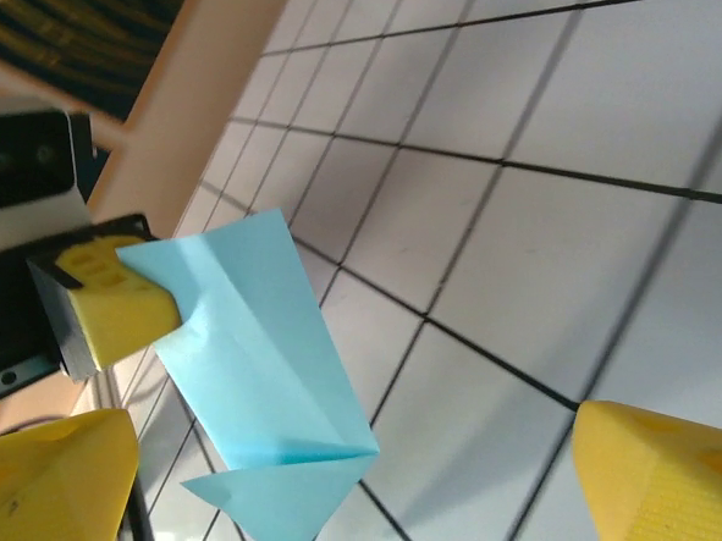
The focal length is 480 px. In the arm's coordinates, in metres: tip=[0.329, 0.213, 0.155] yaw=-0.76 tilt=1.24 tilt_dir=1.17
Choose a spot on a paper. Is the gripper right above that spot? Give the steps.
Paper: pixel (252, 360)
Spot straight below the gripper: (637, 502)
Offset right in the picture ≈ -0.075 m
Offset up in the picture ≈ 0.045 m
Picture right, in the arm's axes = (cos(yaw), sin(yaw)) = (cos(-0.76), sin(-0.76)) = (0.725, -0.689)
Picture up, in the arm's axes = (-sin(yaw), cos(yaw)) = (0.689, 0.725)
Move = offset right · picture right + offset up · picture up = -0.075 · (0.725, -0.689) + 0.045 · (0.689, 0.725) = (-0.023, 0.084) m
Target = tip + move = (0.329, 0.213) + (-0.023, 0.084) = (0.306, 0.297) m
Length of the move = √((-0.023)² + 0.084²) = 0.087 m
Lined up (within 0.02 m)? 0.087 ≥ 0.02, so no
